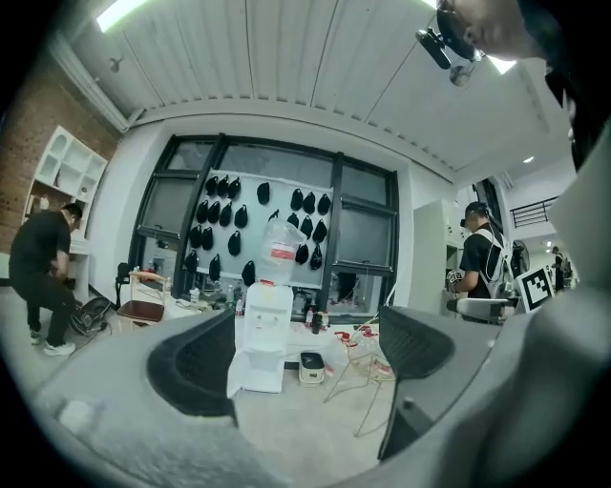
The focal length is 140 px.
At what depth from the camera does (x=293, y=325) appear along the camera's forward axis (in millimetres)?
1353

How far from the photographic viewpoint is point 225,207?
151.7 centimetres

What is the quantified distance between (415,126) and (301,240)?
2055mm

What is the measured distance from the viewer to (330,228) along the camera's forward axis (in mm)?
1621

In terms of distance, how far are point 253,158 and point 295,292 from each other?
1802 millimetres

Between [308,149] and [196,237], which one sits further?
[308,149]

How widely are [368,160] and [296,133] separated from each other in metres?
1.043

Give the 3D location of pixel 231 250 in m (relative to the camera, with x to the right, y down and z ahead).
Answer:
(-0.855, 0.118, 1.463)

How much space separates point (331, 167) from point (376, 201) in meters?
0.790

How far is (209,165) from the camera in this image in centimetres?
148.9

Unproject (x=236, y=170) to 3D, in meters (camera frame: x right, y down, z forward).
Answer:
(-0.960, -0.910, 1.663)

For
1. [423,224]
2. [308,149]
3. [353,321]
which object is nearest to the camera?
[423,224]

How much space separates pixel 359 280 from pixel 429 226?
104.8 cm

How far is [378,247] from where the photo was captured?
1750 millimetres

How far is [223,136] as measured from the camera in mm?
1568

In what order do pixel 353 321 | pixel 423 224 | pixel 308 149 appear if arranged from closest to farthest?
1. pixel 423 224
2. pixel 353 321
3. pixel 308 149

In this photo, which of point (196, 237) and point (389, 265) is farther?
point (389, 265)

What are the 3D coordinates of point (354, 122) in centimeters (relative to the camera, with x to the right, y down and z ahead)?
(56.6, -148.3, 148.5)

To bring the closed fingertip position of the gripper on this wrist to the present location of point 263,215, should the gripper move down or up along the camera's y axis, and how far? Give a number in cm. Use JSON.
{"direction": "up", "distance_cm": 32.6}

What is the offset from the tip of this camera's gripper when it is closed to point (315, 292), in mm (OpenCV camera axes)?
(61, 575, 1545)

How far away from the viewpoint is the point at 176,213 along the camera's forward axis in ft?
4.561

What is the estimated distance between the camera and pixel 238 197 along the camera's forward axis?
1581 mm

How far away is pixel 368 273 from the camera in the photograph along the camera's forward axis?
1655 mm

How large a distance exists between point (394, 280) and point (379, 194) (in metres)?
1.209

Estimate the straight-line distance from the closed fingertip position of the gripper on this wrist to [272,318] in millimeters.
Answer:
941

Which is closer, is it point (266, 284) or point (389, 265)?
point (266, 284)

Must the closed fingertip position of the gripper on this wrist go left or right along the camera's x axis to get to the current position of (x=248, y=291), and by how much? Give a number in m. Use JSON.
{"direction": "left", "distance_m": 0.397}
